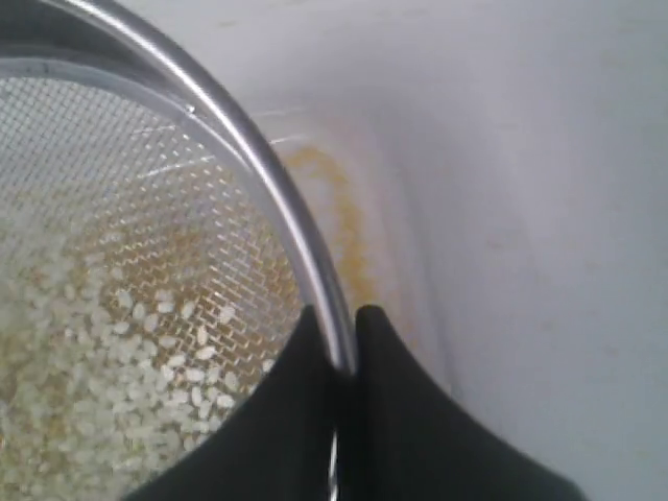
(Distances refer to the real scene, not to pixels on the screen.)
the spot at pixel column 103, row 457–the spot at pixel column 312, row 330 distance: 8 cm.
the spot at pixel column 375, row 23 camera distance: 19 cm.
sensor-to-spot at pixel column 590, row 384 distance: 16 cm.
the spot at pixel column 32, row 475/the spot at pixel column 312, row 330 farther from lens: The spot at pixel column 32, row 475.
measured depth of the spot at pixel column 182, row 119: 14 cm.
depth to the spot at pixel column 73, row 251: 15 cm.
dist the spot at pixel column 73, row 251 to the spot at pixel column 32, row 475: 6 cm.
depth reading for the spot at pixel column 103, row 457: 14 cm.
